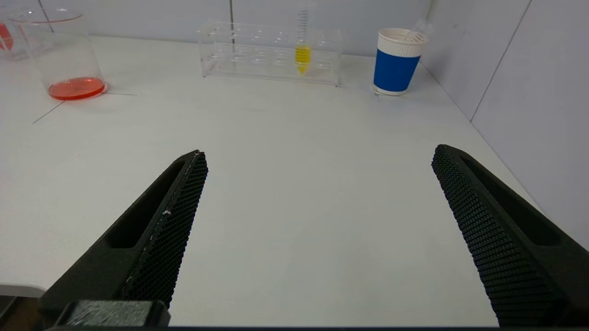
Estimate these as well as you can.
Input: Which one is less deep in the scene, pixel (309, 193) or pixel (177, 138)?
Output: Pixel (309, 193).
Input: Let me check the distance from pixel (309, 193) to pixel (202, 14).
Output: 51.5 centimeters.
Input: Depth-wise, pixel (397, 172) or pixel (493, 77): which comes first?
Output: Pixel (397, 172).
Input: how far between pixel (493, 77) and pixel (222, 36)
Output: 50.5 centimeters.
Input: Which is the more faraway one, pixel (384, 167) or pixel (202, 14)?
Output: Pixel (202, 14).
Input: Looking at this photo, what's the depth of pixel (222, 36)?
Output: 63.1 centimeters.
Input: Quick check: how far is pixel (397, 172) from pixel (177, 138)?
Output: 26.6 centimeters.
